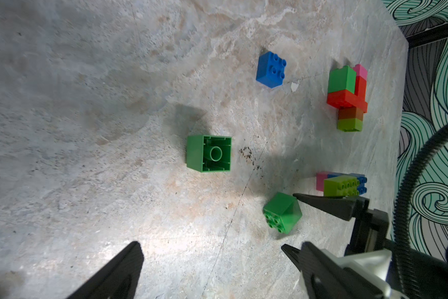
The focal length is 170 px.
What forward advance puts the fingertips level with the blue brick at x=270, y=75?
about 178 millimetres
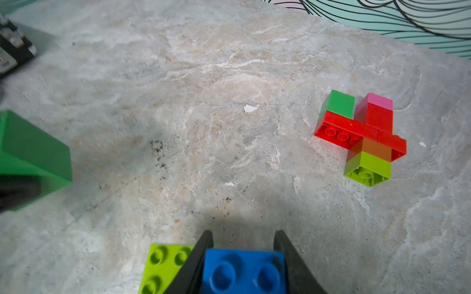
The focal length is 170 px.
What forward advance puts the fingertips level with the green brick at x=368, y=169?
about 97 millimetres
